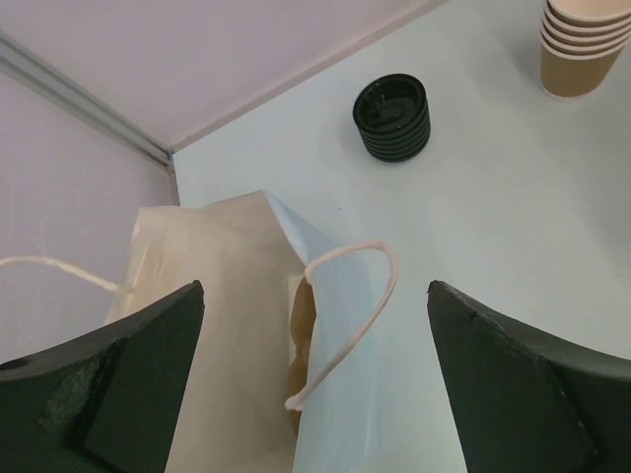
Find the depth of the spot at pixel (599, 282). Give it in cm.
39.3cm
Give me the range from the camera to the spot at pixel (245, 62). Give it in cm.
59.6cm
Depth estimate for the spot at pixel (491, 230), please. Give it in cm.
44.7cm
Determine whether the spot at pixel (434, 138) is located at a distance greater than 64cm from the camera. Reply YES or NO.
NO
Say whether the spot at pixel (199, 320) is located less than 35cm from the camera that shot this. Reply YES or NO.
YES
